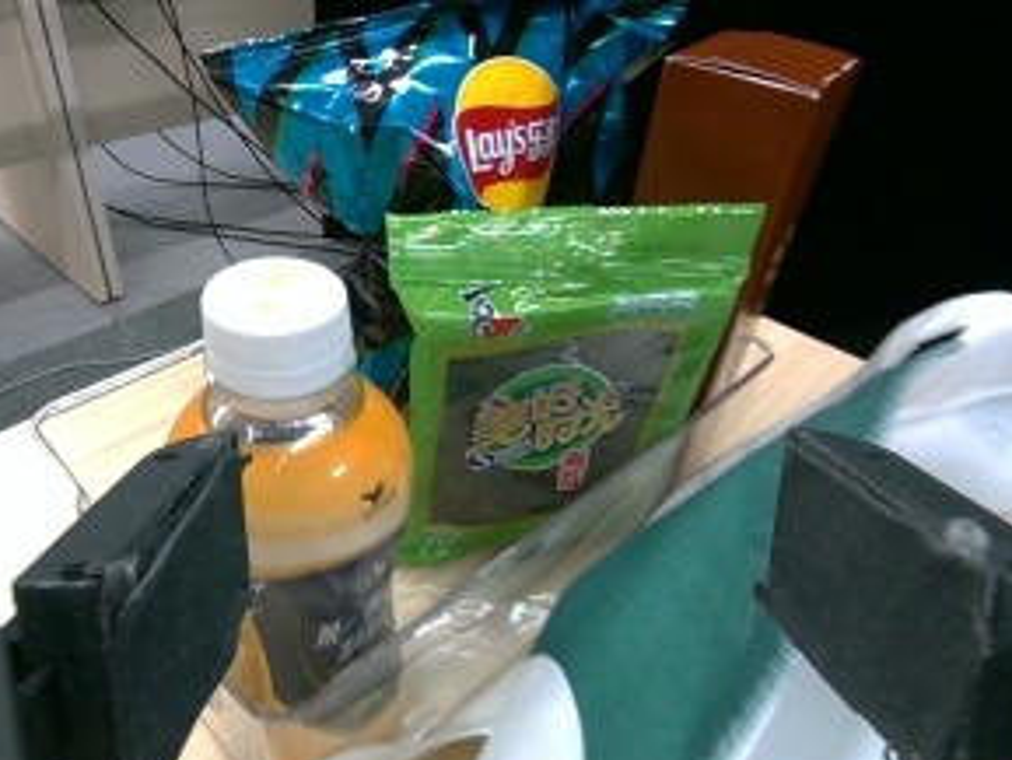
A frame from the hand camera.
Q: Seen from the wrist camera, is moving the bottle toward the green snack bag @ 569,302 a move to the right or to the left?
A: right
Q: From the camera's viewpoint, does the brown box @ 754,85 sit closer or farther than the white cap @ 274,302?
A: farther
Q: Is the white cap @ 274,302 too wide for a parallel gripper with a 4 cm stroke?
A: no
